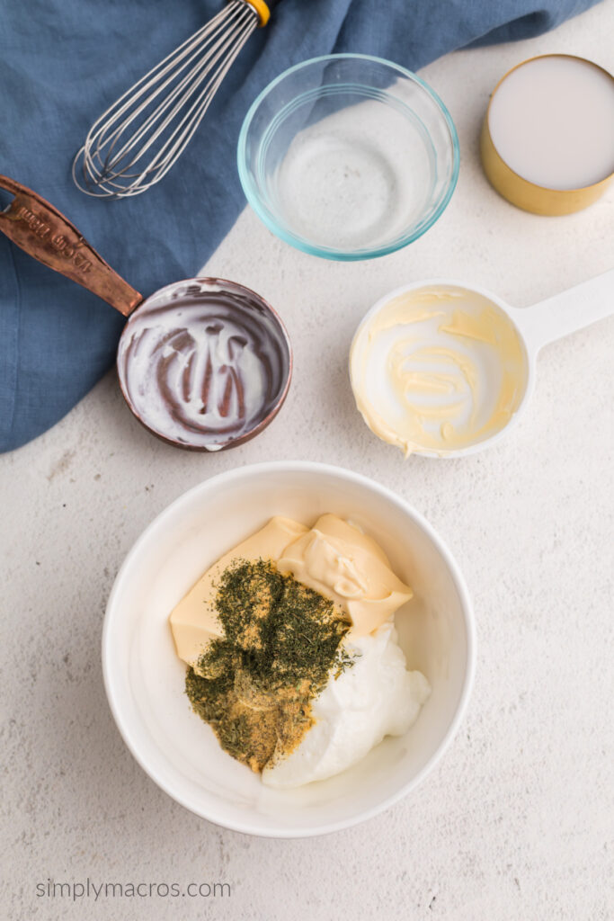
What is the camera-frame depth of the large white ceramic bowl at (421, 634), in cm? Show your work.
Edge pixels: (288, 461), (288, 839)
Real span parallel to the image plane: about 14.6 cm
Span in pixels = 839 - 461 = 378 px
Focal length: about 1330 px
Depth = focal length * real span / span in pixels = 1330 * 14.6 / 378 = 51.4 cm
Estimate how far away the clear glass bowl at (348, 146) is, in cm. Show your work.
Edge pixels: (237, 159), (460, 159)
Real span parallel to the image plane: about 9.9 cm
Span in pixels = 460 - 237 = 223 px
Depth = focal length * real span / span in pixels = 1330 * 9.9 / 223 = 59.0 cm
